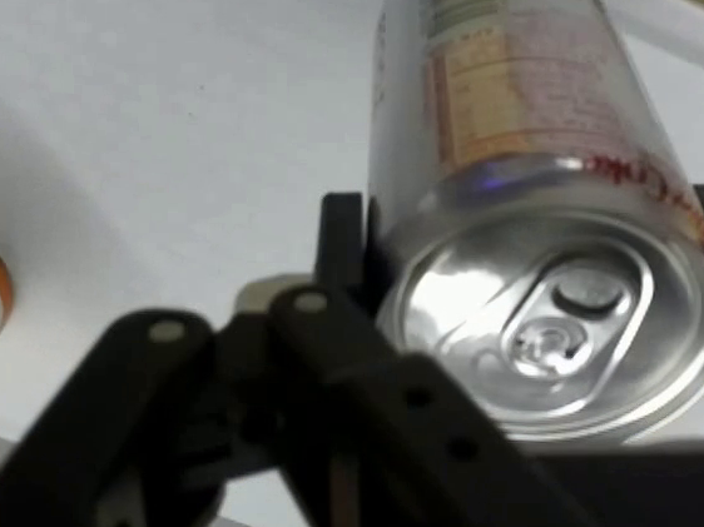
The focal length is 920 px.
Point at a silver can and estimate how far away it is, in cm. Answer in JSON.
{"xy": [539, 225], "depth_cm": 13.5}
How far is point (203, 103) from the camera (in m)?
0.302
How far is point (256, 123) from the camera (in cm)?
30.4
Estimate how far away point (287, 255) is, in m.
0.329
